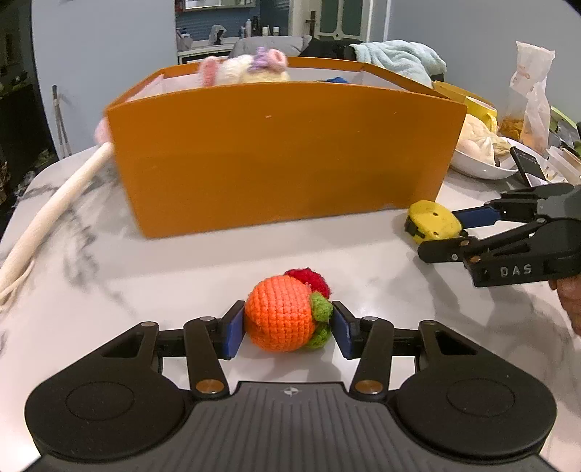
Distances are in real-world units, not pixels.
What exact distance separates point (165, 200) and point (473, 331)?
0.25m

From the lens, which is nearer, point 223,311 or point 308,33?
point 223,311

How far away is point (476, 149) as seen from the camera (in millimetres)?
285

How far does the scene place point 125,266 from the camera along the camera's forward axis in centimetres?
18.8

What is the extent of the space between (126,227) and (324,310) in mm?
199

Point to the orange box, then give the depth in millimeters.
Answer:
(279, 152), 183 millimeters

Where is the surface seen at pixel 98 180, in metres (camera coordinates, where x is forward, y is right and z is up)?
(0.281, -0.249, 0.081)

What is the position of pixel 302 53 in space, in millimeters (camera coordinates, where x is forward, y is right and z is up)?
(712, 38, 605)

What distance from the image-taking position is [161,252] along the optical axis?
201mm

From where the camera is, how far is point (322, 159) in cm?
19.4

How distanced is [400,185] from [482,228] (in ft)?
0.38

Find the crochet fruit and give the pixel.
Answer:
(281, 312)

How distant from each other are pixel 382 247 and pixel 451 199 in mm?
140

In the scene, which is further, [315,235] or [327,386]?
[315,235]

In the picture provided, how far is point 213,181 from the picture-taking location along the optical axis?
187mm

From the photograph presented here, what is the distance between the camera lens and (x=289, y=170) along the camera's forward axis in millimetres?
195

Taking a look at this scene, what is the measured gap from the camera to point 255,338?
5.05 inches

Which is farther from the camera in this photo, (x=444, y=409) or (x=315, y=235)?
(x=315, y=235)

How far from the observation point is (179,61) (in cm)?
132.7
